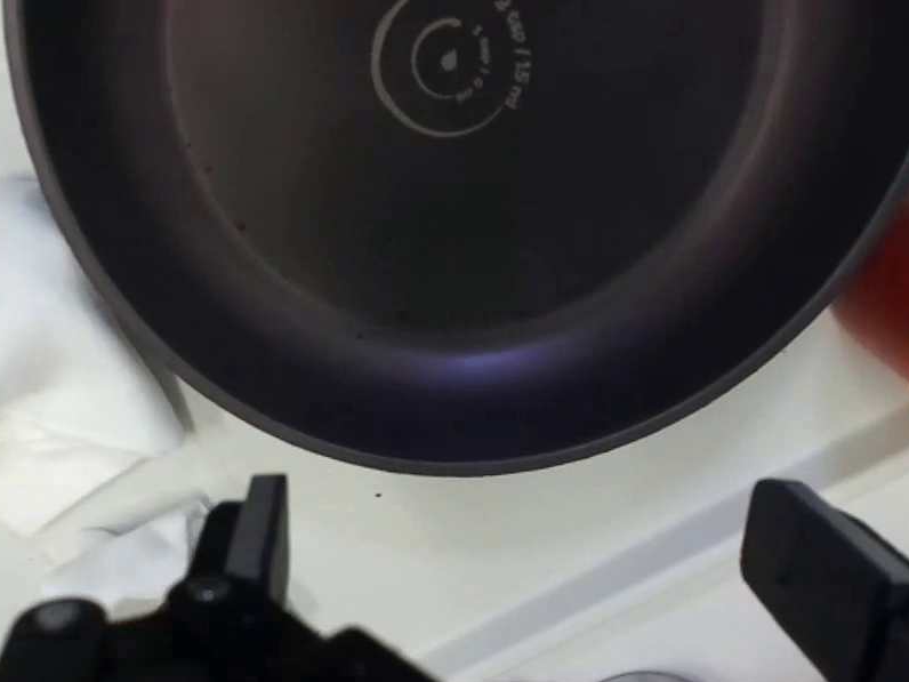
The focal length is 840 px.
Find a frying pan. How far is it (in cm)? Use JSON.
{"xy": [464, 224], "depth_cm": 35.6}
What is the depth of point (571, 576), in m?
0.454
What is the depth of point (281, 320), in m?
0.372
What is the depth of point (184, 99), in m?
0.335
